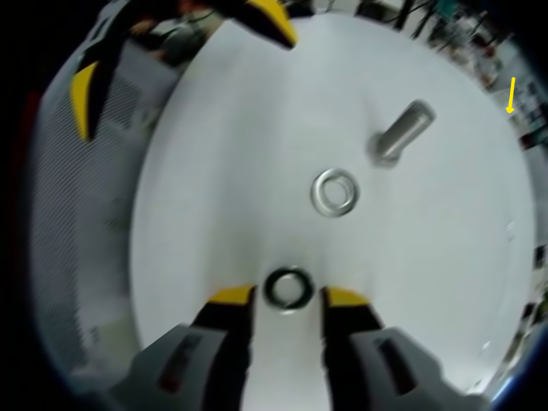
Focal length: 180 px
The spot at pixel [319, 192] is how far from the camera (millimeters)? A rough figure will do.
134 mm
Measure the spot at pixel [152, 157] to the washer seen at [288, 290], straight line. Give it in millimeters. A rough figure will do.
180 mm
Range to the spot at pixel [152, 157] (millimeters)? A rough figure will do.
148 mm
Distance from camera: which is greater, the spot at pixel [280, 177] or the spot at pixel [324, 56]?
The spot at pixel [324, 56]
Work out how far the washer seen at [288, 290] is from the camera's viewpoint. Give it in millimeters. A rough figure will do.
123 mm
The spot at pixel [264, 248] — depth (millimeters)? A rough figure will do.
130 mm
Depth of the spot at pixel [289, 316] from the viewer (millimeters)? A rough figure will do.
120 mm
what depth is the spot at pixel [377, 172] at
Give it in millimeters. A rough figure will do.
136 mm
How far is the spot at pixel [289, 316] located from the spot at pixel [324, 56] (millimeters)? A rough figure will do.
282 mm
